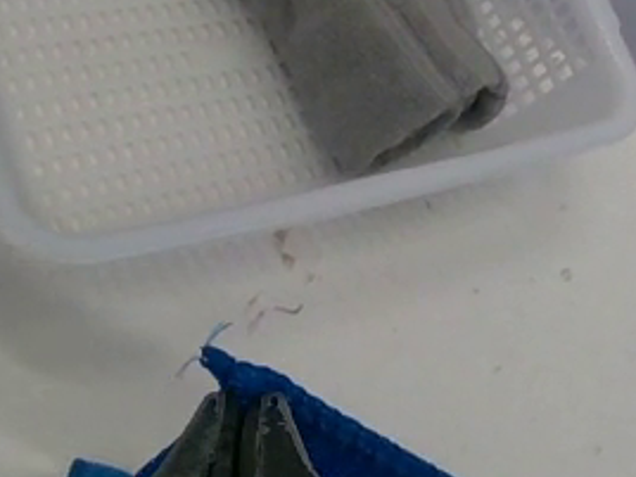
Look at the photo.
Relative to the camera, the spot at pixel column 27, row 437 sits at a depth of 41.1 centimeters.
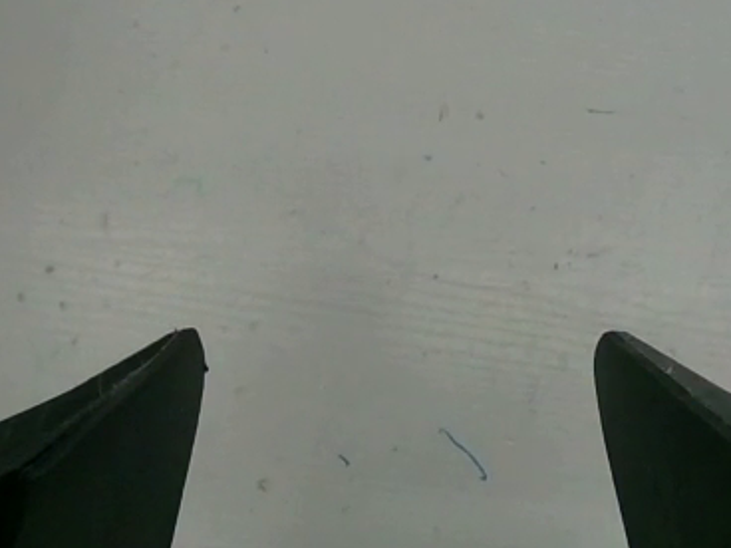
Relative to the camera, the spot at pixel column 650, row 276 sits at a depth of 29.1 centimeters.
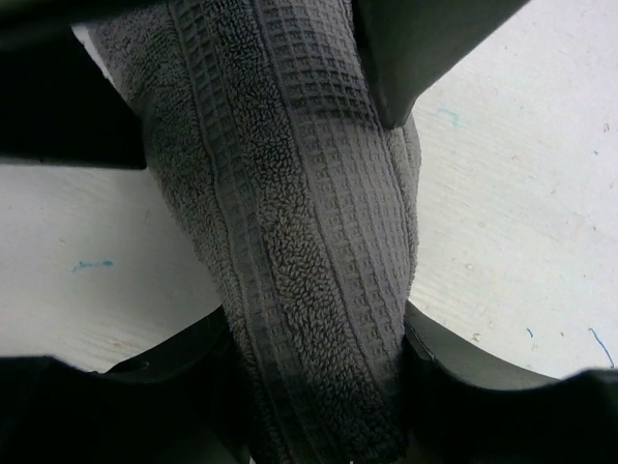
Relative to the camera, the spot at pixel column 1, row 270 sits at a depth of 17.4 centimeters.
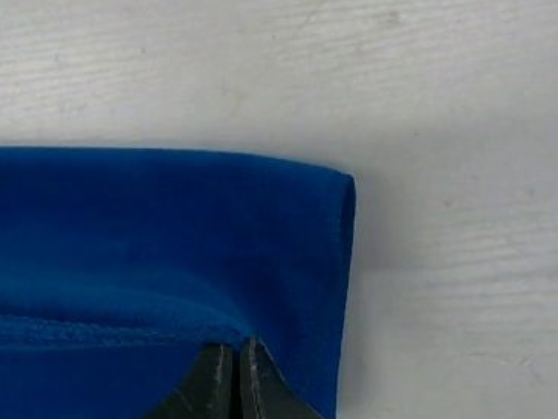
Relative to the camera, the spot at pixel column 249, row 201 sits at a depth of 22.4 centimeters.
